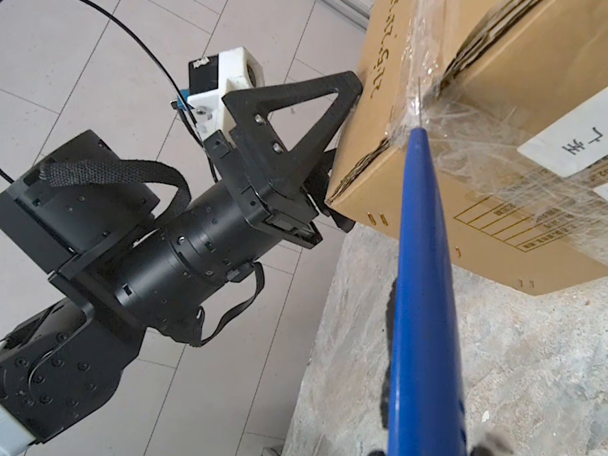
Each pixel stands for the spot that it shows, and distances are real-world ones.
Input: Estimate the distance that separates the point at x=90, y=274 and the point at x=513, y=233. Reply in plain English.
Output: They're about 10.5 inches apart.
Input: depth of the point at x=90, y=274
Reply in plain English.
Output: About 13.3 inches from the camera.
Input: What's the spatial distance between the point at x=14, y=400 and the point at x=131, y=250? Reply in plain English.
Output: My estimate is 3.9 inches.
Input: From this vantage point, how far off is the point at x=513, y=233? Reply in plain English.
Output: Looks like 9.5 inches.
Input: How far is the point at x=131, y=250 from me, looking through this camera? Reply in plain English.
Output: Its depth is about 13.5 inches.
